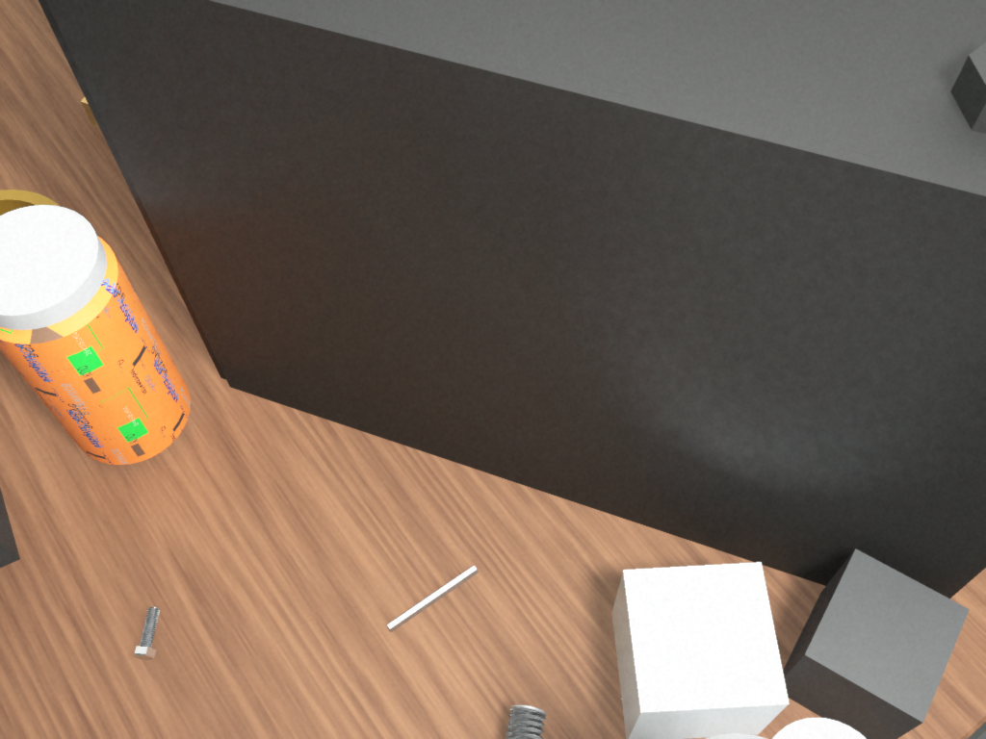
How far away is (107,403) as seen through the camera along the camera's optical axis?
1.580 ft

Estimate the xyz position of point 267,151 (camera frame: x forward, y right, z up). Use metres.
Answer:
(0.366, -0.081, 0.078)

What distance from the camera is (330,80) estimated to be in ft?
1.06

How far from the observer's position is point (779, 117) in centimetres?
28.2

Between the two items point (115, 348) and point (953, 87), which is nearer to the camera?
point (953, 87)

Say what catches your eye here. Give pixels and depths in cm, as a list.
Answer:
- block (696, 651): 42.3 cm

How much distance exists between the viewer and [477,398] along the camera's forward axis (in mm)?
467

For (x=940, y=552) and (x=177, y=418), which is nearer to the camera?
(x=940, y=552)

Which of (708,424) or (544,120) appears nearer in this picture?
(544,120)

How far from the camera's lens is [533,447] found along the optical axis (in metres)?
0.49

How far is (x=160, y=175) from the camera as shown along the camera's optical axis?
405 mm

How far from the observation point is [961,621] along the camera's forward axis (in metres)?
0.43

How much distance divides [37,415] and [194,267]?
163 mm

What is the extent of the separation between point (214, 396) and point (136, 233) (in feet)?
0.43

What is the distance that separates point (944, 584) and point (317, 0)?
358 millimetres

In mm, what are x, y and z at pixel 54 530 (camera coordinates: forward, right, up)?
(520, -224, -82)

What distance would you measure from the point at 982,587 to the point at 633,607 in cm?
19.0

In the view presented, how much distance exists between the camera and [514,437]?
48.6 cm
